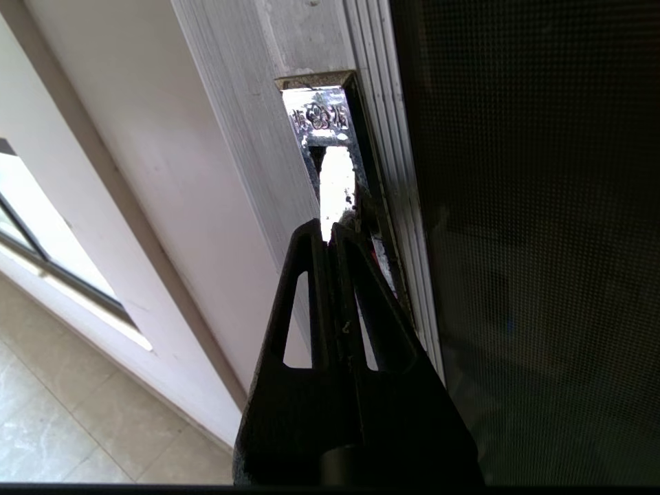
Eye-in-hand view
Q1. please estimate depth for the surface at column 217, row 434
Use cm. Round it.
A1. Depth: 157 centimeters.

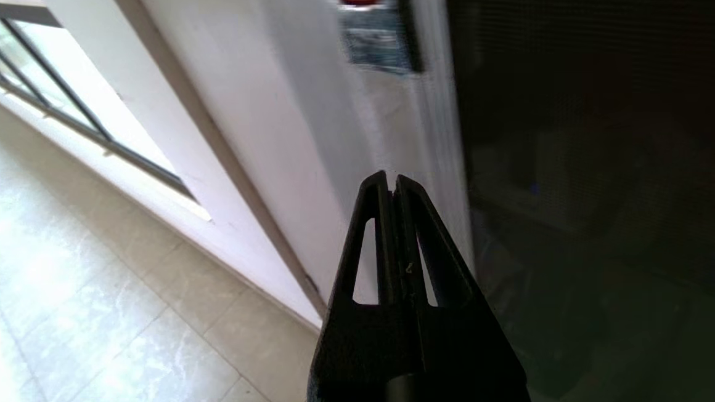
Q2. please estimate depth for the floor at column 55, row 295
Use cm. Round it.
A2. Depth: 209 centimeters.

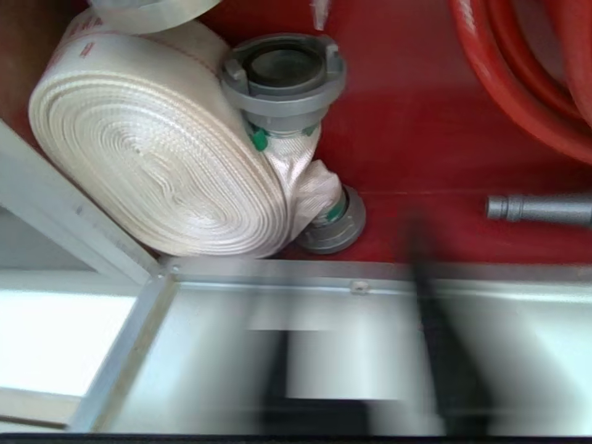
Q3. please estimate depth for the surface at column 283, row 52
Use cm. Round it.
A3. Depth: 35 centimeters.

